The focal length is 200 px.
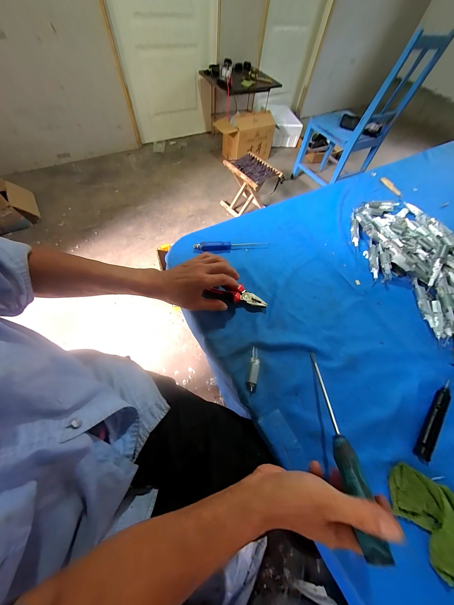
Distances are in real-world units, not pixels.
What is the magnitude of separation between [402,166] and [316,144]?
1496 mm

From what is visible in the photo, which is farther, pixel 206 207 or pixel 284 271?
pixel 206 207

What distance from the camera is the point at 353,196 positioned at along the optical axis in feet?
2.10

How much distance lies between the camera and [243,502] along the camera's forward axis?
0.729 ft

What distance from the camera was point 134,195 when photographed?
1.70m

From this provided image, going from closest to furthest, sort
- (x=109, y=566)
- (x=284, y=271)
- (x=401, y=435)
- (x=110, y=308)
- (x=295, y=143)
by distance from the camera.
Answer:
1. (x=109, y=566)
2. (x=401, y=435)
3. (x=284, y=271)
4. (x=110, y=308)
5. (x=295, y=143)

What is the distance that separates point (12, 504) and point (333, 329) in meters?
0.50

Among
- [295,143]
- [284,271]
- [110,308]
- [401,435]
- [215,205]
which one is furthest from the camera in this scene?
[295,143]

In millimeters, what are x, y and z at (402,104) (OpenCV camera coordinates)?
(1100, -1239, 1256)

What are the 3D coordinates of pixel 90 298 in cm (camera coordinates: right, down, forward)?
(-77.6, -2.1, 113.7)

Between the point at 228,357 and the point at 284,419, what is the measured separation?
13.8 centimetres

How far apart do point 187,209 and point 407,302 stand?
4.894 ft

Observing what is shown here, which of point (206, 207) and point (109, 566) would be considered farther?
point (206, 207)

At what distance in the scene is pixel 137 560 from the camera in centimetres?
20.0

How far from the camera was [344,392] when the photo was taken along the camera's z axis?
360 mm

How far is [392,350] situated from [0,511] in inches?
23.25

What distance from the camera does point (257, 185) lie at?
1.23 metres

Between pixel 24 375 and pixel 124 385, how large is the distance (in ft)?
0.53

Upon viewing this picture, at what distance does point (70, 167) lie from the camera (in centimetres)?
163.8

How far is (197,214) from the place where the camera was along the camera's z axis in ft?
4.85

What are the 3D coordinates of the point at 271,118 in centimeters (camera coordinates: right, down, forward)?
(34.6, -143.8, 156.6)

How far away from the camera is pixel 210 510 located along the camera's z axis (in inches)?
8.99
